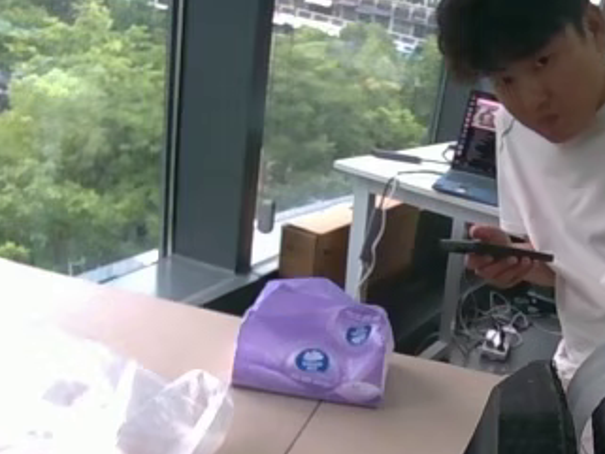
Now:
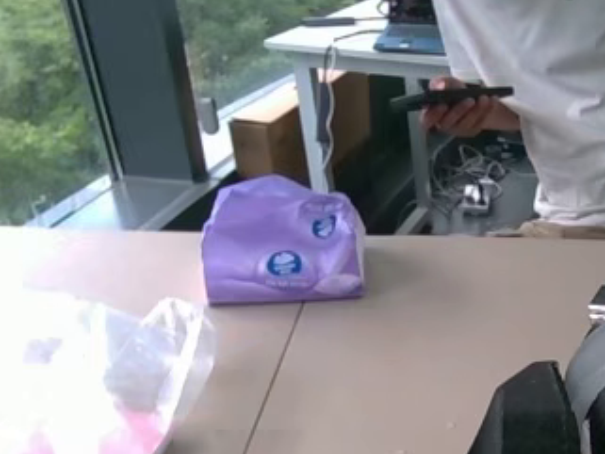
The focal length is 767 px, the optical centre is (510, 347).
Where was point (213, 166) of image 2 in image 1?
[257, 262]
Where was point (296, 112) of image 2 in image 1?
[347, 229]
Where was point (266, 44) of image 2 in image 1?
[336, 164]
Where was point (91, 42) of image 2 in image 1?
[178, 131]
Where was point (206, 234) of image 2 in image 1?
[247, 318]
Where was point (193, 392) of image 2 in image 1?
out of view
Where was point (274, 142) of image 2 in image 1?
[319, 252]
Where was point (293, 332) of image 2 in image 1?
[305, 427]
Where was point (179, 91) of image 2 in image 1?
[246, 189]
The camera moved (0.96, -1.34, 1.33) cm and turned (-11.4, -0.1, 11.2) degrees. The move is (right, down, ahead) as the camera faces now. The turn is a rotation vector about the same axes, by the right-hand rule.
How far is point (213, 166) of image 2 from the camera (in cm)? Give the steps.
Same point in image 1: (257, 262)
Lens distortion: small
Without the rotation = (257, 262) rotated by (11.4, 0.1, -11.2) degrees = (222, 157)
Parallax in x = 222 - 213 = 9 px, too small to triangulate
Depth ~ 128.0 cm
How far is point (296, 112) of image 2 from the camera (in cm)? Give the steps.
Same point in image 1: (347, 229)
Lens distortion: small
Without the rotation = (347, 229) rotated by (11.4, 0.1, -11.2) degrees = (304, 103)
Parallax in y = 103 - 112 = -9 px, too small to triangulate
Depth ~ 129.0 cm
